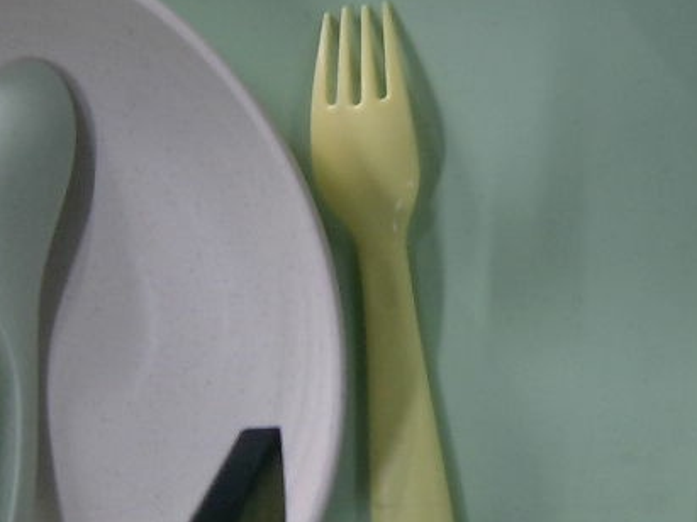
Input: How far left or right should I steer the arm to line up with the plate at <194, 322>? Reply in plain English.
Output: The lateral shift required before the jaws line up with the plate at <194, 322> is 7.7 centimetres left.
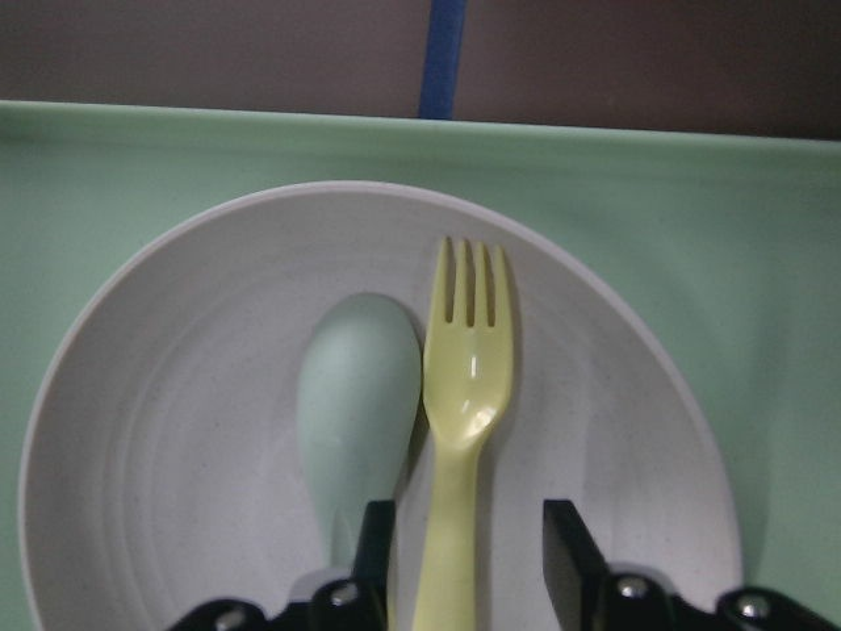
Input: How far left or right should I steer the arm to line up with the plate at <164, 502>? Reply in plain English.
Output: The lateral shift required before the jaws line up with the plate at <164, 502> is 9.2 centimetres left.
